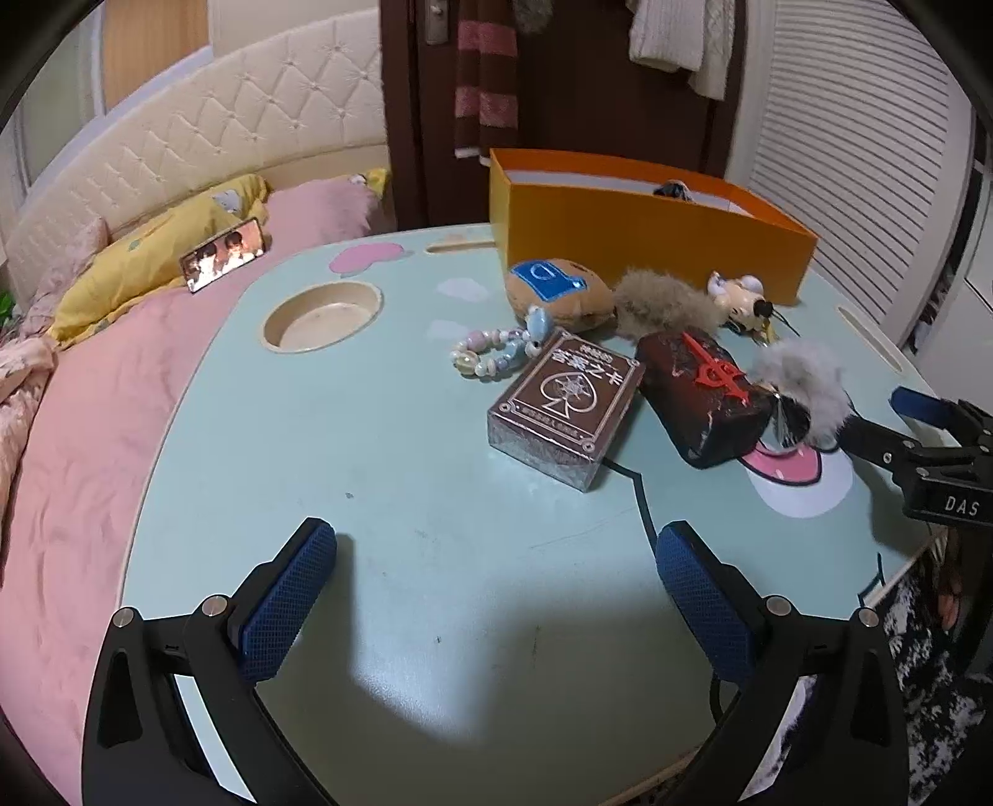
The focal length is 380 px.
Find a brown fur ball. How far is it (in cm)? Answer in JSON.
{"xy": [664, 304], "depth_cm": 16.3}
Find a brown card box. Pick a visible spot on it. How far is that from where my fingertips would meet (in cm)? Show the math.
Where the fingertips would meet: at (493, 515), depth: about 13.1 cm
Brown card box: at (562, 403), depth: about 12.7 cm
Forward = object depth - fingertip depth = 12.7 - 13.1 = -0.4 cm
Right of the fingertips: about 2.3 cm
Down from the fingertips: about -3.9 cm
Total distance = sqrt(forward^2 + right^2 + down^2) = sqrt((-0.4)^2 + 2.3^2 + (-3.9)^2) = 4.5 cm
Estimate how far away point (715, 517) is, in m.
0.12
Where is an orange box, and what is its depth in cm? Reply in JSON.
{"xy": [646, 233], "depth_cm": 19.1}
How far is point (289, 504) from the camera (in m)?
0.12
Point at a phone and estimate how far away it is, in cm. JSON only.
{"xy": [224, 255], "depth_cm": 47.1}
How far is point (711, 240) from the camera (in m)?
0.19
